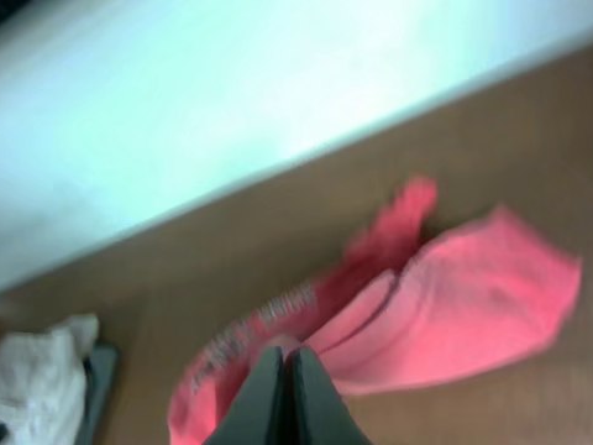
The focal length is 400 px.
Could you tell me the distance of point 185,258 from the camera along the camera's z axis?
736 mm

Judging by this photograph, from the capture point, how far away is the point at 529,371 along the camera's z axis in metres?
0.431

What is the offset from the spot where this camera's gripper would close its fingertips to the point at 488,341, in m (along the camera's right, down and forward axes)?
(0.217, 0.099, 0.356)

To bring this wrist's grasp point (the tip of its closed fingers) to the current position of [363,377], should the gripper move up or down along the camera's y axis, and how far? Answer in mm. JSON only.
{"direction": "down", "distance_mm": 151}

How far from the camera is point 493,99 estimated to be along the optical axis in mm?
609

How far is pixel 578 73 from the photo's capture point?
56.9cm

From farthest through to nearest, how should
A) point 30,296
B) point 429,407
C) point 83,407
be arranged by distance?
1. point 30,296
2. point 83,407
3. point 429,407

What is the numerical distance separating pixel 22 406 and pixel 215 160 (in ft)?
1.709

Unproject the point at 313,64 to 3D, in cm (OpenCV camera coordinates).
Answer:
(2.4, -22.3, 56.6)

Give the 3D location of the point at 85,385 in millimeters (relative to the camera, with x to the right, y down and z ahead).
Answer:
(-339, 261, 633)

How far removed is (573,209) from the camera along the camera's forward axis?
1.600 ft

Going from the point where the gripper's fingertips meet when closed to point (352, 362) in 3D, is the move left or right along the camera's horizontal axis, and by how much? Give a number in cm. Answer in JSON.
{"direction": "right", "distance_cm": 7.0}

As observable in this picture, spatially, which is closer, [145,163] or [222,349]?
[222,349]

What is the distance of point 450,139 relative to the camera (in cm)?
61.0

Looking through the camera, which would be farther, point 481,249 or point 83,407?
point 83,407

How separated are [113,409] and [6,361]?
20.2cm

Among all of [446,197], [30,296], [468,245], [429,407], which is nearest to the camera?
[429,407]

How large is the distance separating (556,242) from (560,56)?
1.000 feet

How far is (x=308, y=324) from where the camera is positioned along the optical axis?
555 mm

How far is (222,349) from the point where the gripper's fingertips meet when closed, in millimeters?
527

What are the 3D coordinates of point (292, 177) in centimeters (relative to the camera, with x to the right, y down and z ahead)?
(-0.8, -8.0, 71.6)

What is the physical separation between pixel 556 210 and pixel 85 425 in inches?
29.53

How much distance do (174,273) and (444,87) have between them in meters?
0.557

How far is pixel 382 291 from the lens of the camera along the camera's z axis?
0.505 m

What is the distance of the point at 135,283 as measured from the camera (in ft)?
2.508

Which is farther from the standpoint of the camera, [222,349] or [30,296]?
[30,296]

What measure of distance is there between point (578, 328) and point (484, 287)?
98 millimetres
